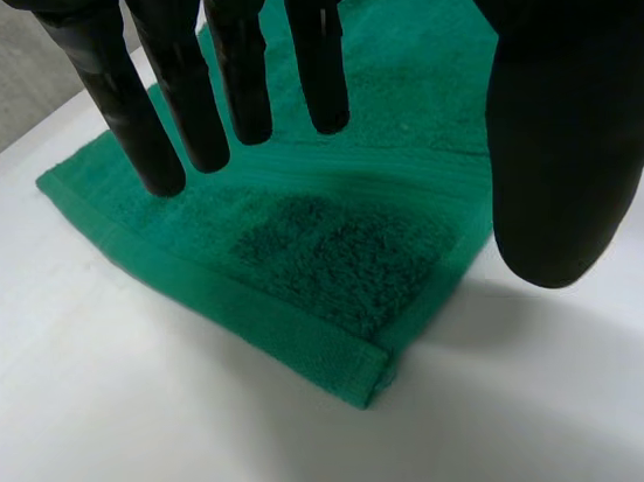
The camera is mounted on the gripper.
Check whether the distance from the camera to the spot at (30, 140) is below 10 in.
nope
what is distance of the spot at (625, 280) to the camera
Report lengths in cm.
about 21.8 cm
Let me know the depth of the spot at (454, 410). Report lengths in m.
about 0.202 m
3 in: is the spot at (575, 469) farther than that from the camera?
yep
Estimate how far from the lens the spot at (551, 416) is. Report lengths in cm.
about 19.0 cm
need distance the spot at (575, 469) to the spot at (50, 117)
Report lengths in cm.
about 75.0 cm
